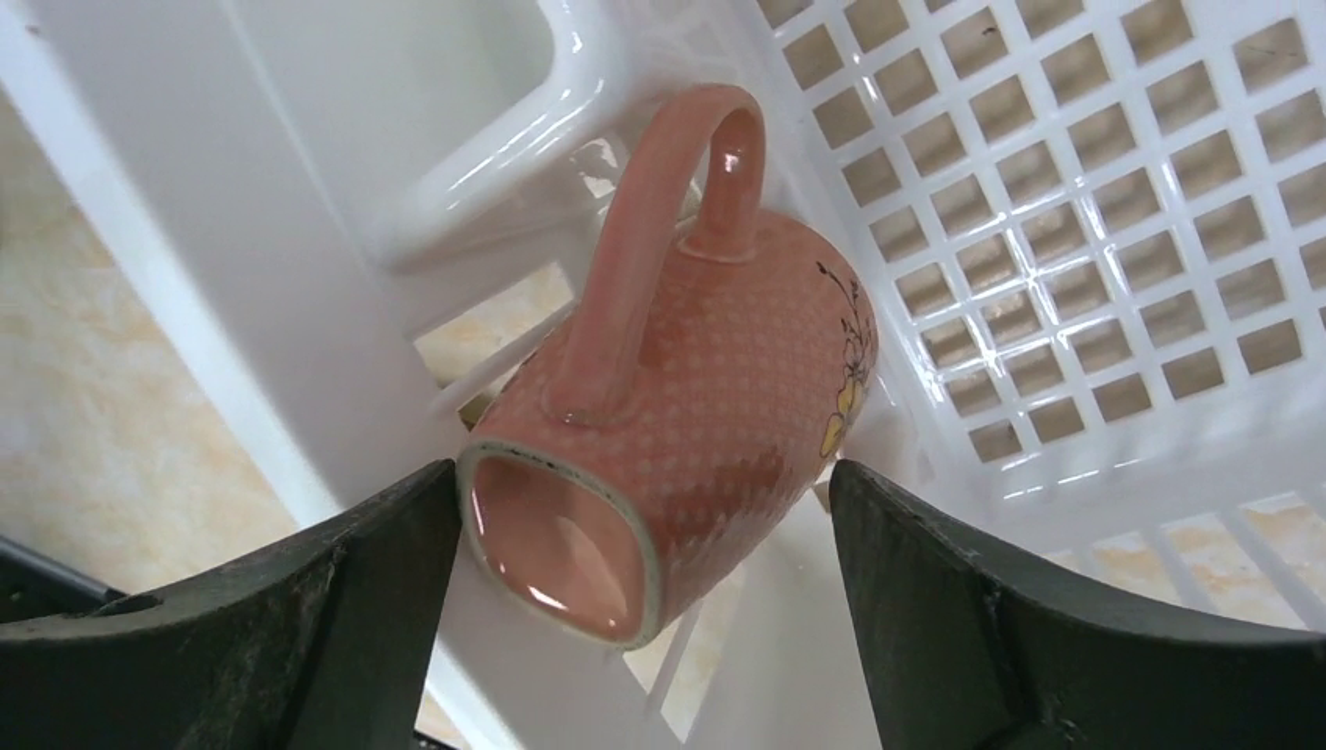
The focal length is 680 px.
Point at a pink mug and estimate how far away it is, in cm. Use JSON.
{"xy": [655, 436], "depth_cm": 12.8}
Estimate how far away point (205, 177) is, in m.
0.118
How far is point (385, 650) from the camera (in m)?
0.106
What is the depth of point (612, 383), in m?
0.125
